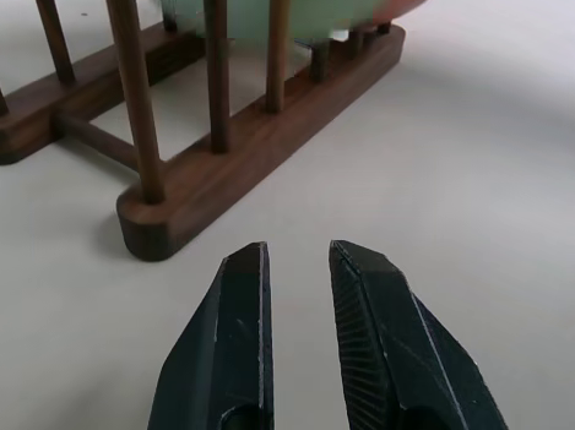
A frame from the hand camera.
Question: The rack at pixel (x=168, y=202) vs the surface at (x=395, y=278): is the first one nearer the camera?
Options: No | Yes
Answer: No

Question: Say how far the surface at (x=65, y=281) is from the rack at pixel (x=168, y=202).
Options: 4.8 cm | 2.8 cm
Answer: 4.8 cm

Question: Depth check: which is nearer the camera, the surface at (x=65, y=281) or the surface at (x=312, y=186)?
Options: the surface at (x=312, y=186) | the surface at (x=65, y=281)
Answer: the surface at (x=65, y=281)

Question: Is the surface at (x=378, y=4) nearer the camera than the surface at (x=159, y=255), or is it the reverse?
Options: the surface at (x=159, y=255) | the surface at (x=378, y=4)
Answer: the surface at (x=159, y=255)

